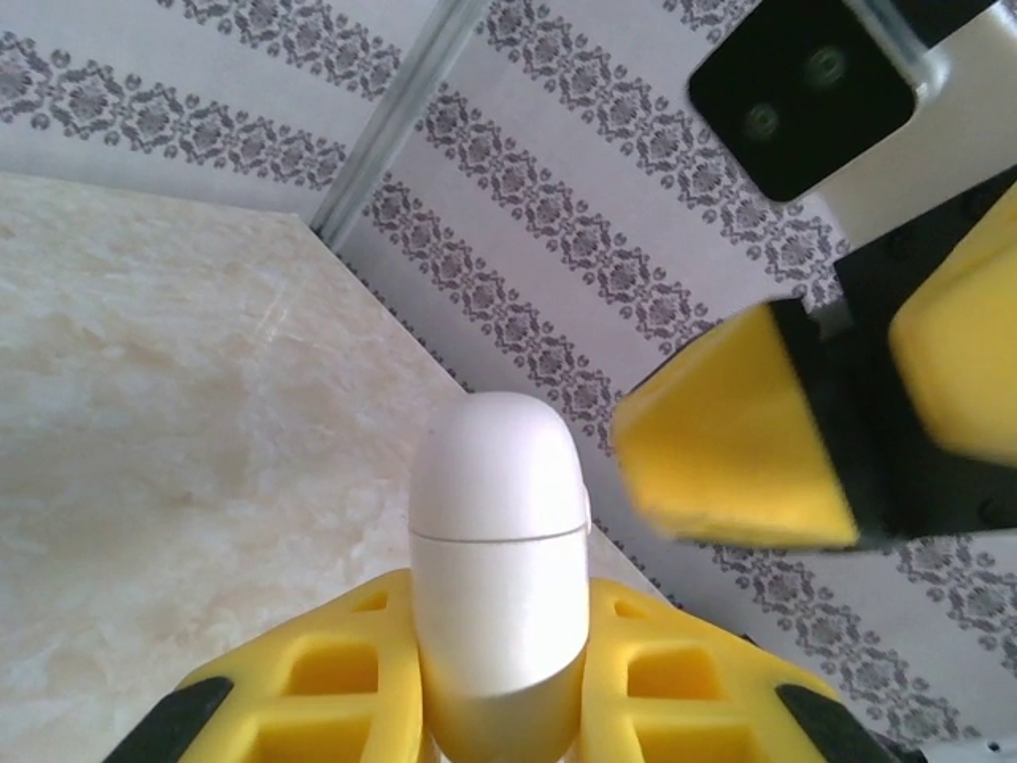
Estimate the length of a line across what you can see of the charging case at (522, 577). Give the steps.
Actual size ≈ 1.9 cm
Opposite edges: (413, 577), (587, 577)
Apparent size = 587 - 413 = 174 px
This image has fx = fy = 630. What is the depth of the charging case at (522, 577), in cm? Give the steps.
Depth = focal length * actual size / apparent size = 630 * 1.9 / 174 = 6.9 cm
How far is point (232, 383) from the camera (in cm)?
48.2
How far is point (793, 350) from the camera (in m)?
0.144
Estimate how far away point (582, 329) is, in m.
0.732
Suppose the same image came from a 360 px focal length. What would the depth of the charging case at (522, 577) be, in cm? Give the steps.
Depth = focal length * actual size / apparent size = 360 * 1.9 / 174 = 3.9 cm
